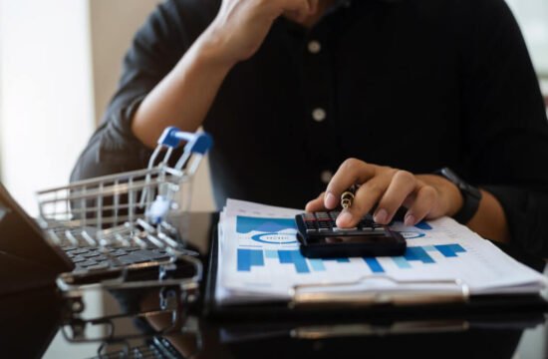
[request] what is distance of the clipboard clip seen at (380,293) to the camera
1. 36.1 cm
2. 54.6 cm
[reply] 2. 54.6 cm
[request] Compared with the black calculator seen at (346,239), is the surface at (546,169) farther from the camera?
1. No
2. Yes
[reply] 2. Yes
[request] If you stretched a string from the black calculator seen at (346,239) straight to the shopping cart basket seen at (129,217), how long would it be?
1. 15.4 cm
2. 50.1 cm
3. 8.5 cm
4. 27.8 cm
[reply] 1. 15.4 cm
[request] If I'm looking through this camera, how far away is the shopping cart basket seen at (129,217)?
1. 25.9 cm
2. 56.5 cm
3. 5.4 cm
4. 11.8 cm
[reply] 2. 56.5 cm
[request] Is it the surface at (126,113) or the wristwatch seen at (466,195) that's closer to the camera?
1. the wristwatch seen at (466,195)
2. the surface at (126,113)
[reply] 1. the wristwatch seen at (466,195)
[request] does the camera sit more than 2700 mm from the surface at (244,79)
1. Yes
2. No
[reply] 2. No
